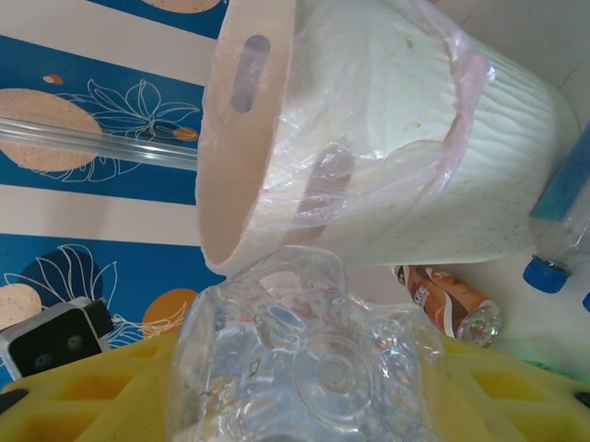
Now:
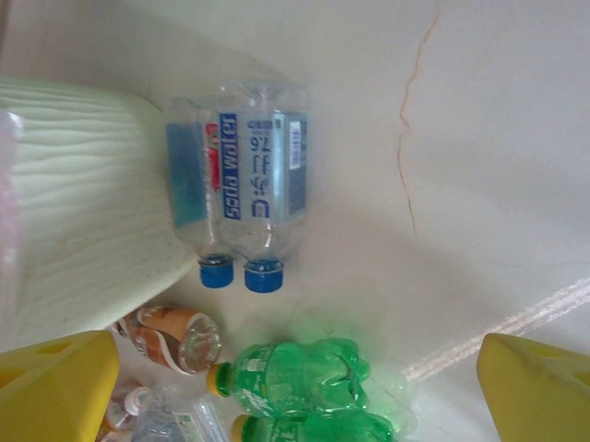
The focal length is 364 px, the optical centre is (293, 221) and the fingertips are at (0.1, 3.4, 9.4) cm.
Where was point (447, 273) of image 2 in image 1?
out of view
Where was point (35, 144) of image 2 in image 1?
[488, 97]
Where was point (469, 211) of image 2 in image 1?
out of view
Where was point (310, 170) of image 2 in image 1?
out of view
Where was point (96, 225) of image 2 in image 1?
[490, 181]
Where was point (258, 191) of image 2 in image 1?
out of view
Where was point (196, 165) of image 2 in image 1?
out of view
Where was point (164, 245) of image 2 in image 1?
[511, 226]
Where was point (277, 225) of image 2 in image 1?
out of view
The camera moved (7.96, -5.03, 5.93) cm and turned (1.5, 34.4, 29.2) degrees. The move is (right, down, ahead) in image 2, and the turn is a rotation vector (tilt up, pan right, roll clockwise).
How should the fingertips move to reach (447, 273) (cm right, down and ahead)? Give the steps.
Same point in image 1: out of view, so can't triangulate
Estimated depth: about 25.8 cm
Right of the camera = (x - centre x) * depth / focal length = (447 - 293) * 25.8 / 364 = 10.9 cm
Down from the camera = (y - centre y) * depth / focal length = (273 - 221) * 25.8 / 364 = 3.7 cm
From the fingertips = (right, down, depth) - fingertips = (10.9, 3.7, 25.8) - (0.1, 3.4, 9.4) = (10.8, 0.3, 16.4) cm
Between the fingers? no
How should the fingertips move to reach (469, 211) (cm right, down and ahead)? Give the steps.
Same point in image 1: out of view, so can't triangulate
Estimated depth: about 24.0 cm
Right of the camera = (x - centre x) * depth / focal length = (469 - 293) * 24.0 / 364 = 11.6 cm
Down from the camera = (y - centre y) * depth / focal length = (211 - 221) * 24.0 / 364 = -0.7 cm
From the fingertips = (right, down, depth) - fingertips = (11.6, -0.7, 24.0) - (0.1, 3.4, 9.4) = (11.5, -4.1, 14.6) cm
Between the fingers? no
